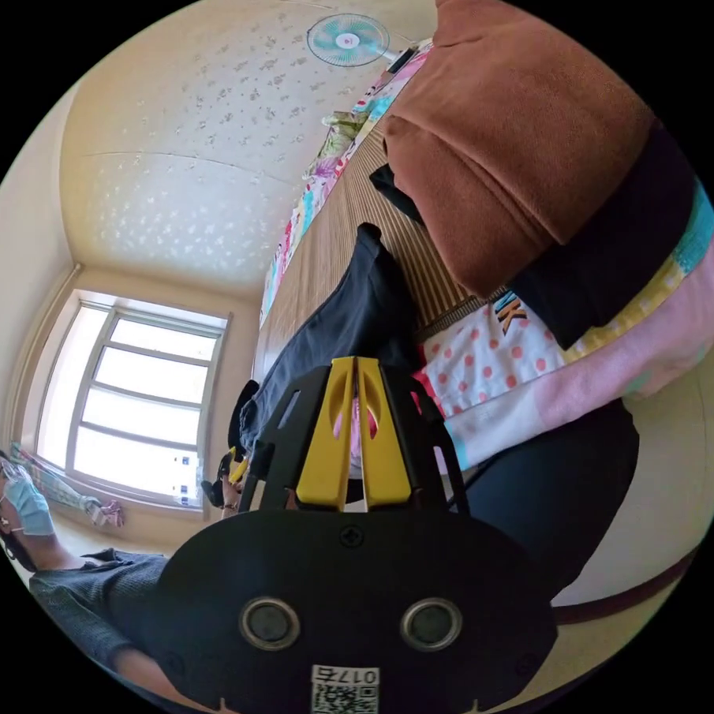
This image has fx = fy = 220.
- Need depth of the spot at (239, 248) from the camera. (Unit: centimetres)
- 173 centimetres
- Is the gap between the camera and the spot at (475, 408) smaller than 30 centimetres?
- yep
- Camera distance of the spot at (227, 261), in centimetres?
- 183 centimetres
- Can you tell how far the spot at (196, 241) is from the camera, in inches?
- 61 inches
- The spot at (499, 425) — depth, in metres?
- 0.15 metres
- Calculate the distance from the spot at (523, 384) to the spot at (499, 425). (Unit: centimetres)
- 4 centimetres
